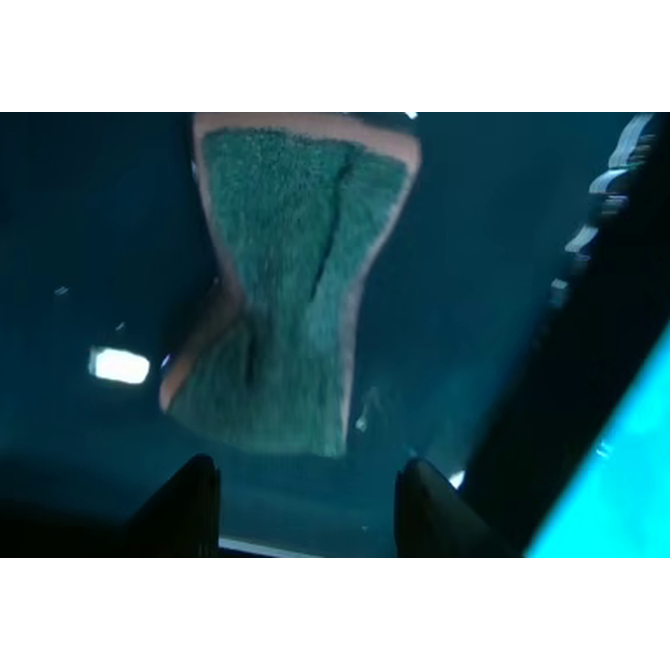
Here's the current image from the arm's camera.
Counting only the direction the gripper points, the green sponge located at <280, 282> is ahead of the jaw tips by 0.057 m.
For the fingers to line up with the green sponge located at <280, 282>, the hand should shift 0.007 m to the left.
